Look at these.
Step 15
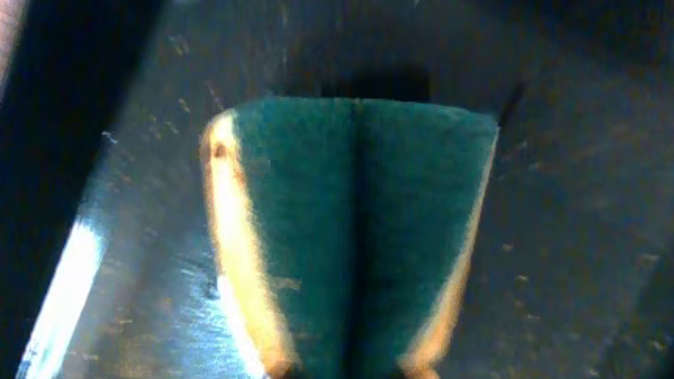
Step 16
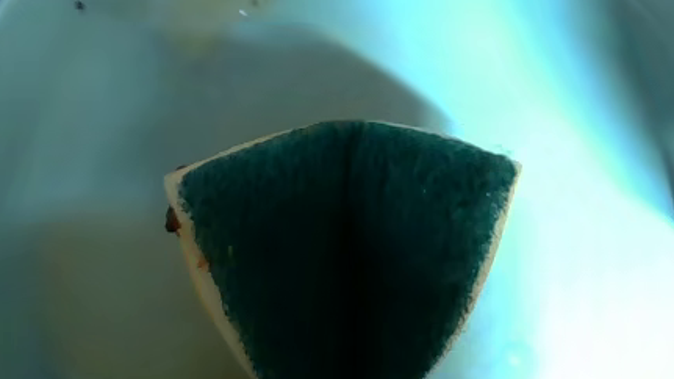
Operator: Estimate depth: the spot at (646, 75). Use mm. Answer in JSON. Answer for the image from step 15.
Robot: {"value_mm": 130}
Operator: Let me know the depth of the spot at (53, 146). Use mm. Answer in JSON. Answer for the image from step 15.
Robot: {"value_mm": 142}
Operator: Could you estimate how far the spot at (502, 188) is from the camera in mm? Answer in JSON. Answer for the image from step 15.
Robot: {"value_mm": 137}
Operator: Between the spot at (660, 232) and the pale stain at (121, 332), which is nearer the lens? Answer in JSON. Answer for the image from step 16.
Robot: {"value": "pale stain at (121, 332)"}
